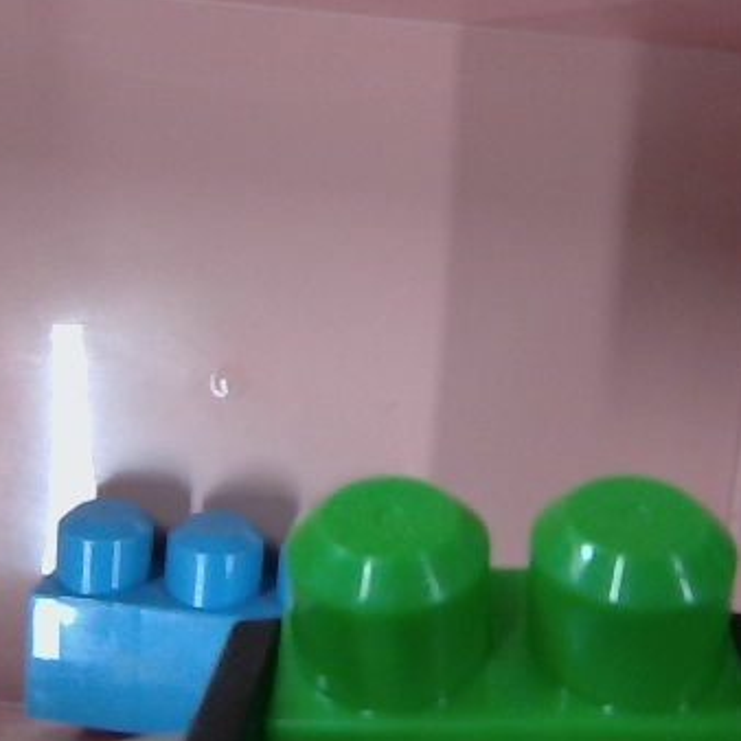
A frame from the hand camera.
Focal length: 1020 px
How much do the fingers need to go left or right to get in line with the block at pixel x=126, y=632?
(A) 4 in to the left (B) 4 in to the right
A

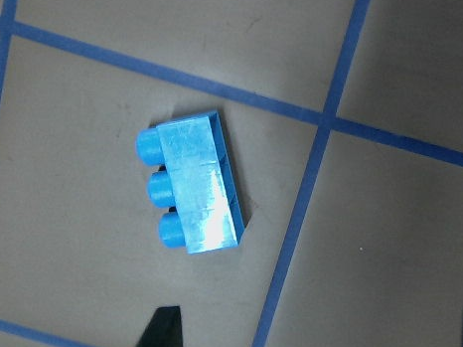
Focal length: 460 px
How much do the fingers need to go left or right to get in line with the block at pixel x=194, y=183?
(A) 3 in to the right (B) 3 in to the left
B

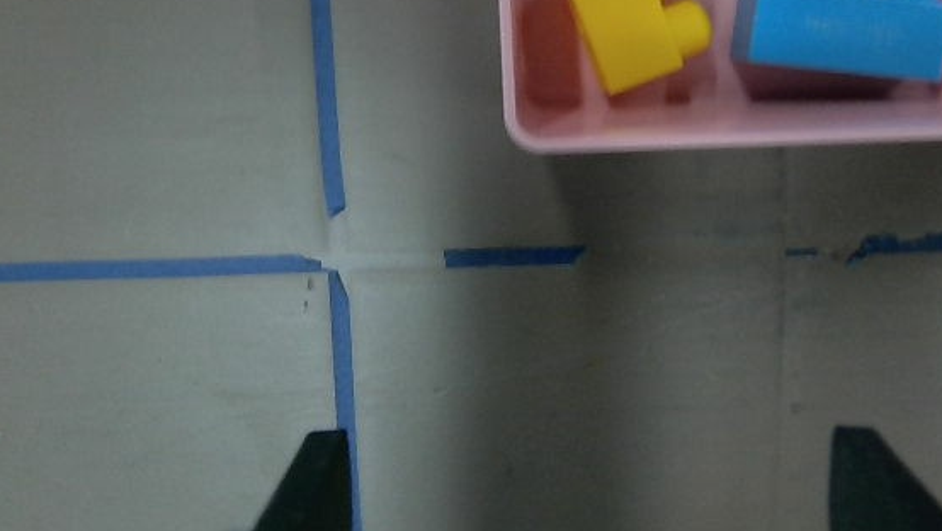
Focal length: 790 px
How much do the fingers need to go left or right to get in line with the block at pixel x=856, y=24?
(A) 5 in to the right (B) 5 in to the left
A

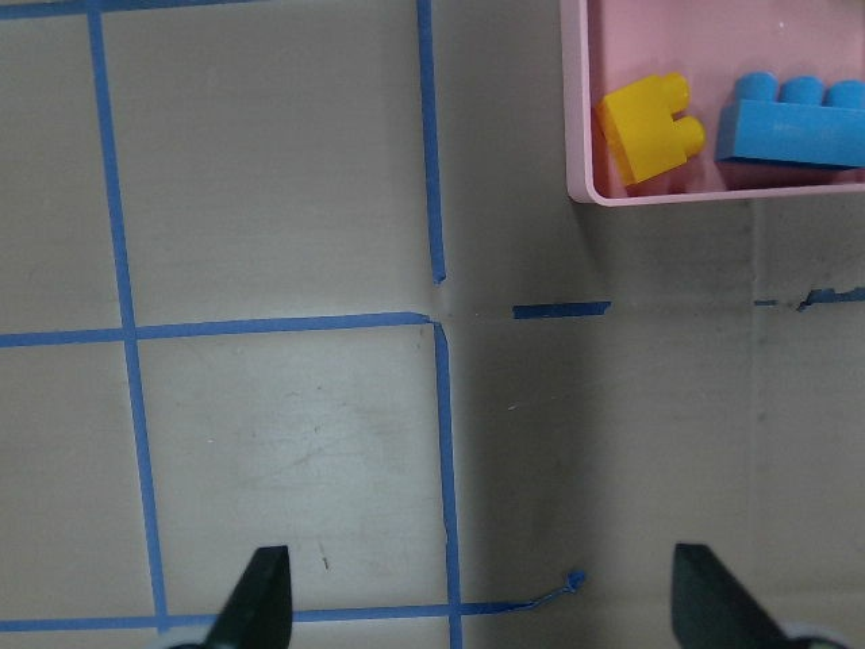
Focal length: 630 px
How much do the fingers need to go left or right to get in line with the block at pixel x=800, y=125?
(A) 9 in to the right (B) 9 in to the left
A

